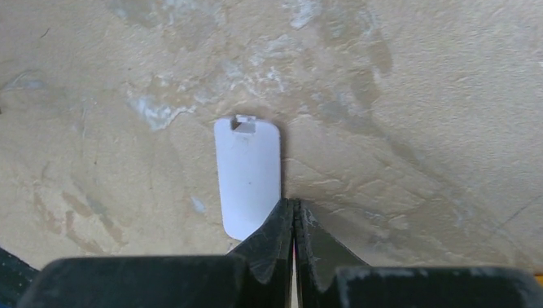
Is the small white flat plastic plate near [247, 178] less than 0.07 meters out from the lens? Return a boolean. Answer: False
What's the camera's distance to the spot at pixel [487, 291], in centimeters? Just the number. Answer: 3.1
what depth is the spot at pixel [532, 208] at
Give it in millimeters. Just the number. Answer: 122
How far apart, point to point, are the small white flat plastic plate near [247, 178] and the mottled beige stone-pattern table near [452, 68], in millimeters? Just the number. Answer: 90
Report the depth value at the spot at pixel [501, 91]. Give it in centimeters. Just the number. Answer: 11.1
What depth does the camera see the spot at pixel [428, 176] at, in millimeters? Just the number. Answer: 130
